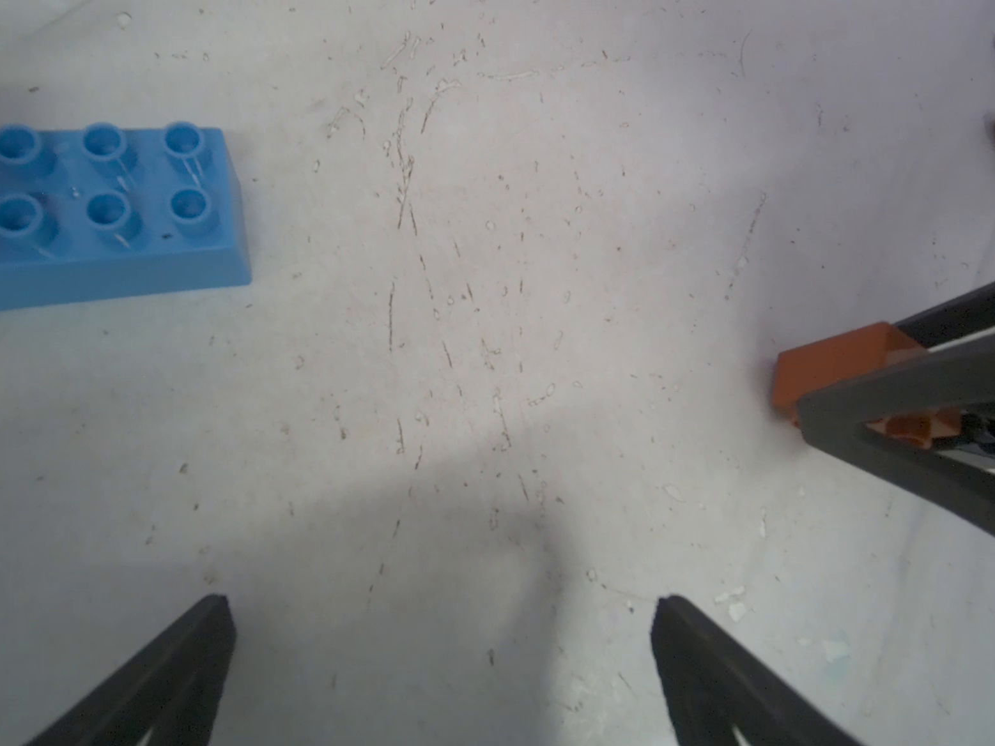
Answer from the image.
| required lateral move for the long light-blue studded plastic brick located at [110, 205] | left |
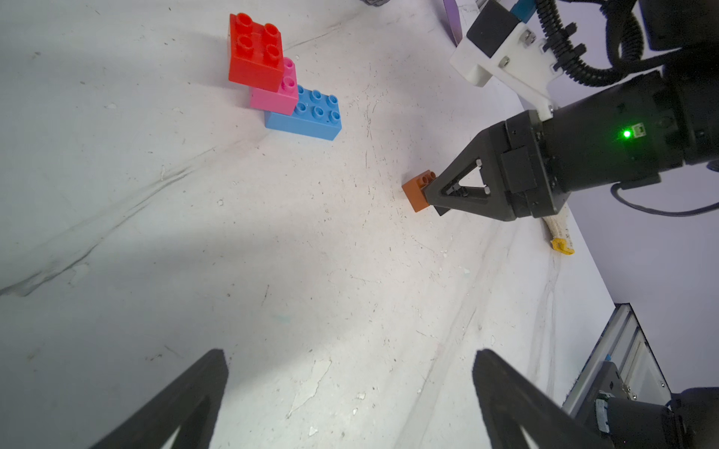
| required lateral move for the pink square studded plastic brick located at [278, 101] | left |
